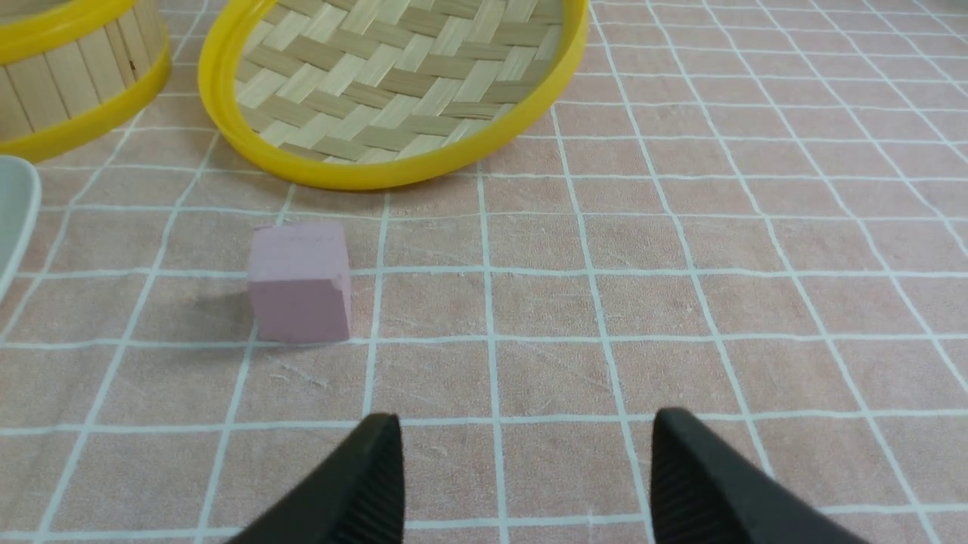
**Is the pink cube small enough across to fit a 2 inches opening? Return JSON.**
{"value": true}

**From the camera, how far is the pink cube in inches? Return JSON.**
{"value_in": 10.3}

